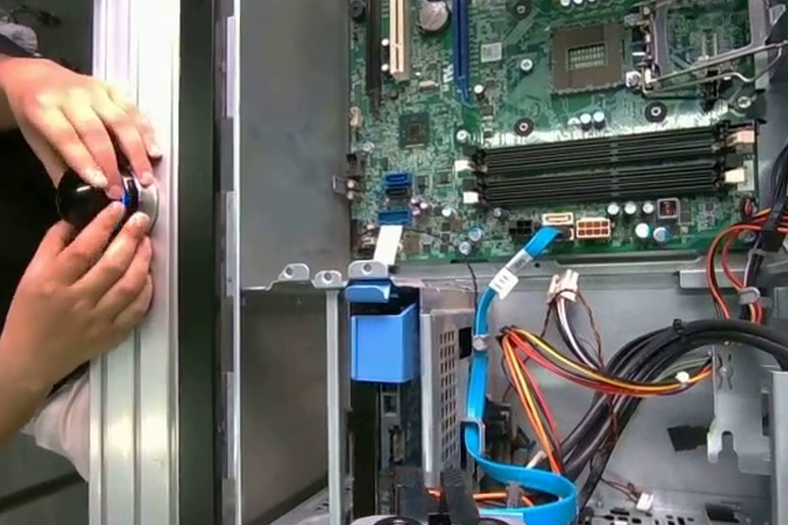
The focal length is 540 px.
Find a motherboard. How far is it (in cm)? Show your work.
Location: (567, 90)
Endpoints: (352, 105), (758, 105)
Apparent size = 758 − 352 = 406 px
Real size ≈ 24.5 cm
Depth = focal length × real size ÷ apparent size = 540 × 24.5 ÷ 406 = 32.6 cm
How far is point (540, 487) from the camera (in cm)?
20.8
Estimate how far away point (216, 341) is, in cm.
22.3
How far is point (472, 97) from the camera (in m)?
0.34
